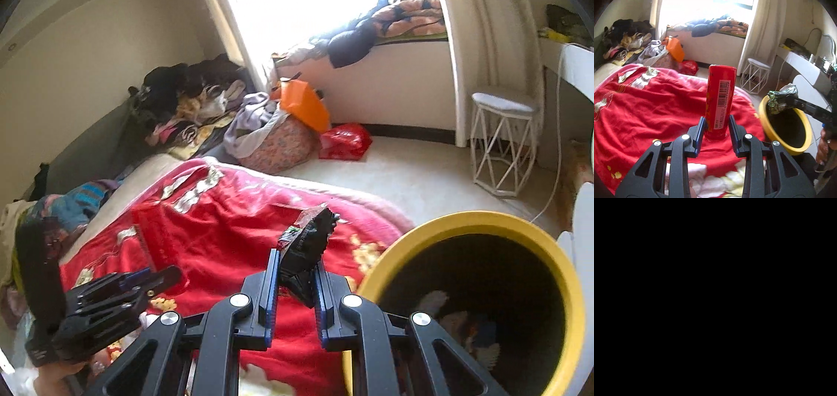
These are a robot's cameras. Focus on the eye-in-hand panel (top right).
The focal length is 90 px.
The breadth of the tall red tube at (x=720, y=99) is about 2.7 cm.
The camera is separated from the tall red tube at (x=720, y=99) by 9.2 cm.
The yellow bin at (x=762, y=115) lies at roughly 24.7 cm from the camera.
